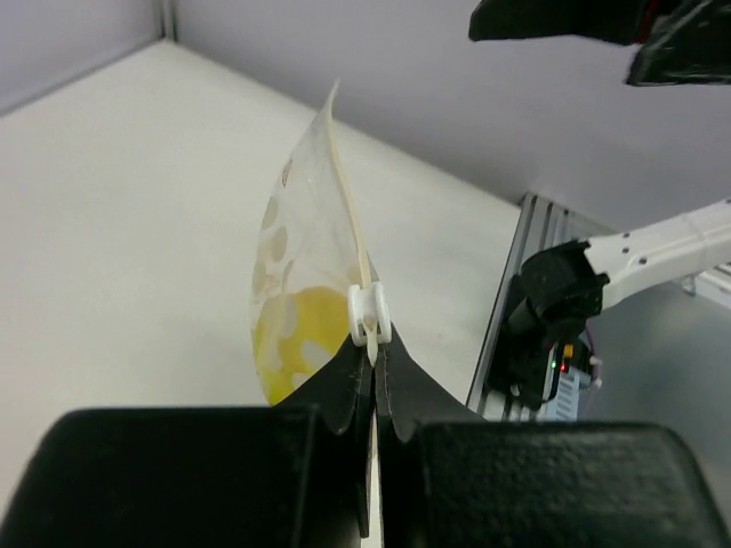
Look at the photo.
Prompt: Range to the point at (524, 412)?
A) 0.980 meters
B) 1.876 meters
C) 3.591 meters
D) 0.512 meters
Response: D)

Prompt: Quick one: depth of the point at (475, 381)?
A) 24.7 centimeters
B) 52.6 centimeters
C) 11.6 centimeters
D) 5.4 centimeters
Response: B)

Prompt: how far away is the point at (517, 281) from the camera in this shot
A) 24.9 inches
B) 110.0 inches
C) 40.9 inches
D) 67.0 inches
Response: A)

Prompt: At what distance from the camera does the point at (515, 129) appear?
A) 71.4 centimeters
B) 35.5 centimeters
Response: A)

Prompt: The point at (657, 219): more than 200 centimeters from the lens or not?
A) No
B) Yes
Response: A)

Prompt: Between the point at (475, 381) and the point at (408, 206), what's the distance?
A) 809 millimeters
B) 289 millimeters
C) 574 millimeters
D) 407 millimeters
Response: B)

